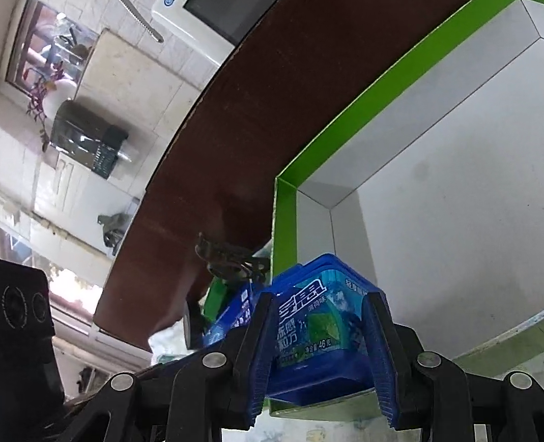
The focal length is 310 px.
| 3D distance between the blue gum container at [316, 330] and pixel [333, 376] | 1.8cm |
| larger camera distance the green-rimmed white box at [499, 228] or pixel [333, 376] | the green-rimmed white box at [499, 228] |
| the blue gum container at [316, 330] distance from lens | 10.8cm |
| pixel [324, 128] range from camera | 24.5cm |
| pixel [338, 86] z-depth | 22.8cm |
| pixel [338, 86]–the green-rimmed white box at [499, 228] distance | 16.0cm |
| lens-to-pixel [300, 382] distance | 10.4cm |
